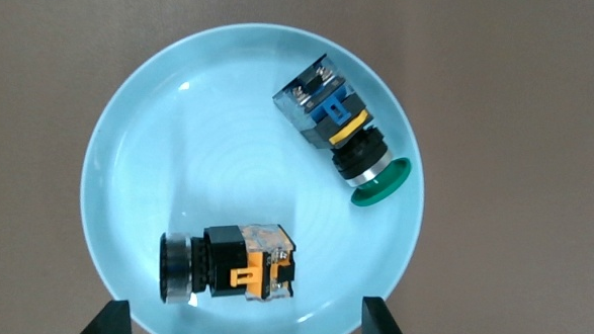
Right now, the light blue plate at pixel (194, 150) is 0.094 m from the gripper tips.
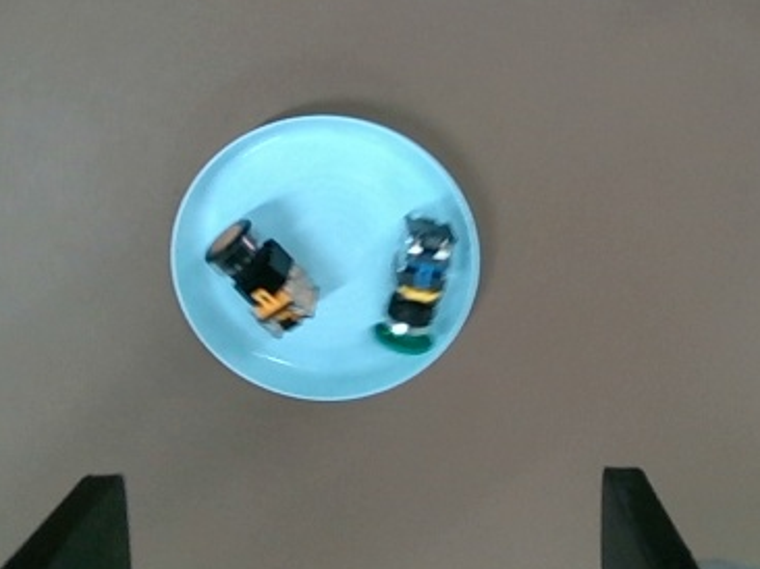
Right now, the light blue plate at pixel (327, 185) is 0.331 m from the gripper tips.
